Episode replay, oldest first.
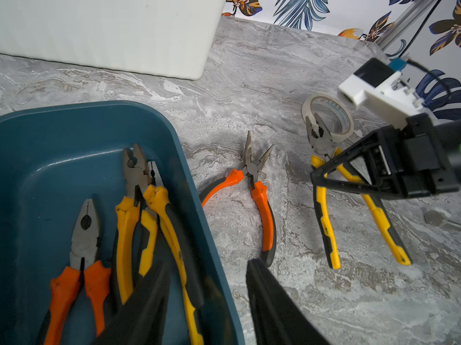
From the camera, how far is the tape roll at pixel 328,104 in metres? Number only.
0.394
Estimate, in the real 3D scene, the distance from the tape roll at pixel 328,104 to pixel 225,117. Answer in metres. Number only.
0.224
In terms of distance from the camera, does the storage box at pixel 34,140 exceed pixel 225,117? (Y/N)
N
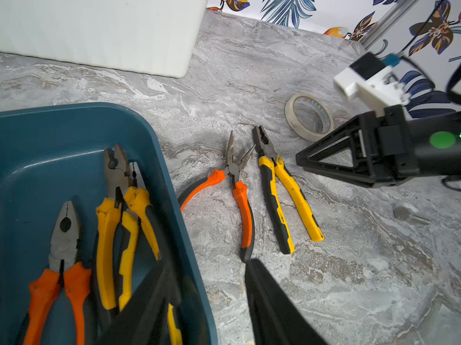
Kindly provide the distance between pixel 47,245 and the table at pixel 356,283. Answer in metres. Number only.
0.367
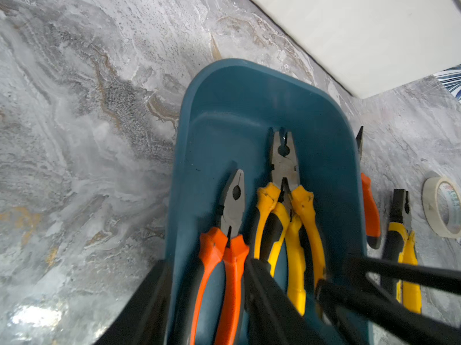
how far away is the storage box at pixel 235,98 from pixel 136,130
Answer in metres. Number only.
0.095
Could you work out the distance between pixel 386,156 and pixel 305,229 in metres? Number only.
0.226
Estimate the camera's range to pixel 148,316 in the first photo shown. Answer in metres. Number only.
0.074
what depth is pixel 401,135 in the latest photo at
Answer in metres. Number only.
0.368
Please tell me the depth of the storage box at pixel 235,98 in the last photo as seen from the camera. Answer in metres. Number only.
0.184
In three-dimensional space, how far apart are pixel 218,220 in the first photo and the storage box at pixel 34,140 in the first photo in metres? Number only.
0.199
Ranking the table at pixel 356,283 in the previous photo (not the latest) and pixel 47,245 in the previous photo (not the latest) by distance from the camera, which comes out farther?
table at pixel 356,283 in the previous photo (not the latest)
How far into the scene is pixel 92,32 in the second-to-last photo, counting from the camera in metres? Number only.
0.204
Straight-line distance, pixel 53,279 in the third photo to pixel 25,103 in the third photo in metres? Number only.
0.120
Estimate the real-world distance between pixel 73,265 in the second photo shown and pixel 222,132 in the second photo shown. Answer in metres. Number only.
0.231
